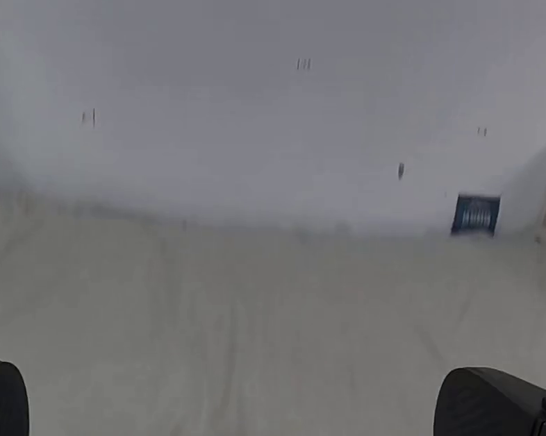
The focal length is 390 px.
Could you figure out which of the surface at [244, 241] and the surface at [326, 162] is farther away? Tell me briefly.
The surface at [326, 162] is more distant.
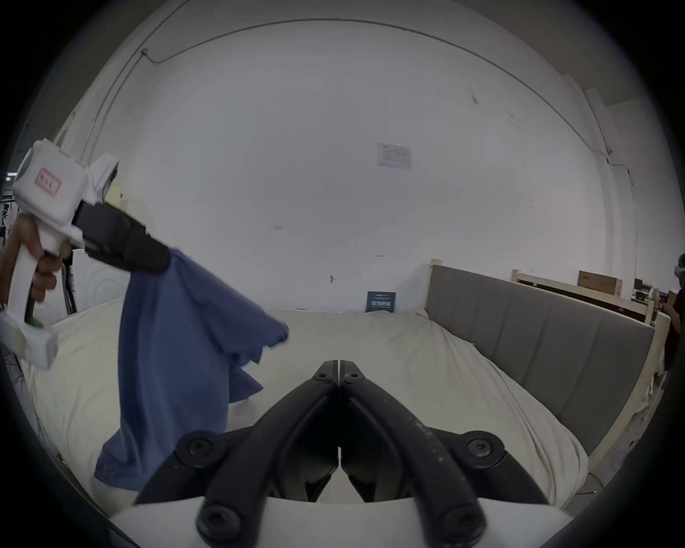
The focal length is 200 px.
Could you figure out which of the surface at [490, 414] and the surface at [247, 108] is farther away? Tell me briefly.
The surface at [247, 108] is more distant.
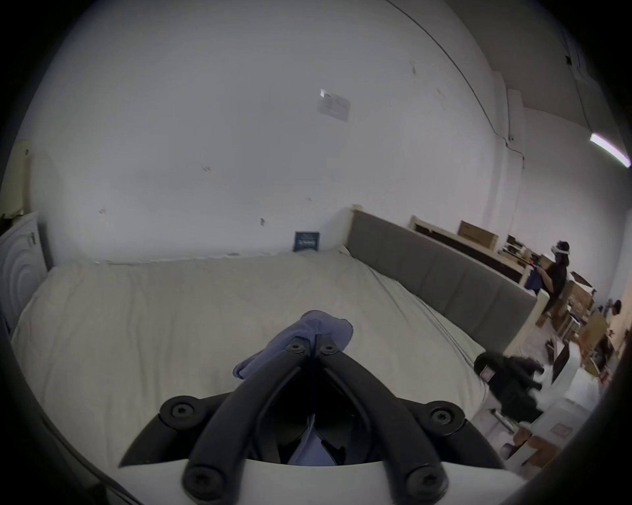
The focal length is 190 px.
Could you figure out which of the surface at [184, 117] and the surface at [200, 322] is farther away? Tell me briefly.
The surface at [184, 117] is more distant.
